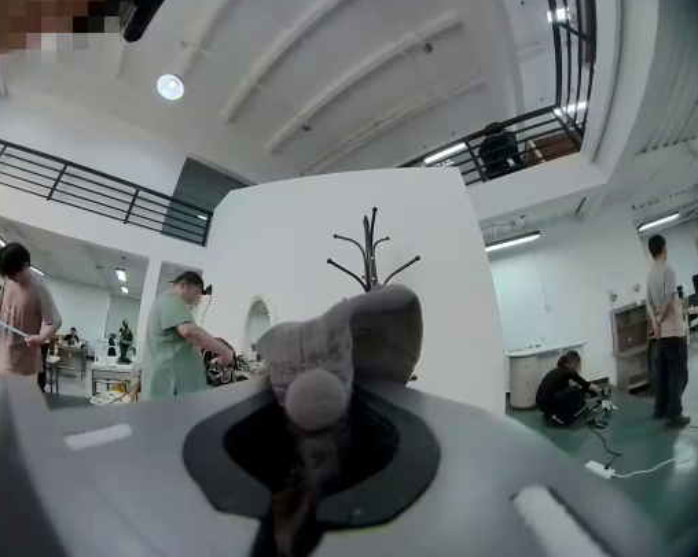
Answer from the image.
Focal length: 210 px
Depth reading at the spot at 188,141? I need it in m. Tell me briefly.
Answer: 3.60 metres or so.
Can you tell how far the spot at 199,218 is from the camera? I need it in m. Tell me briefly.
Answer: Around 3.56 metres.
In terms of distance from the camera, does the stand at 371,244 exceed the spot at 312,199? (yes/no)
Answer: No
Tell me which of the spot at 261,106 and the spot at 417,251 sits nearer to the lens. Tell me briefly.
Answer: The spot at 417,251 sits closer.
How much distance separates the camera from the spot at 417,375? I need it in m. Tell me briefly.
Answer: Around 0.92 metres.
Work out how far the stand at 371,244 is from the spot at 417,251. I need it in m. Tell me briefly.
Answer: About 0.30 metres apart.
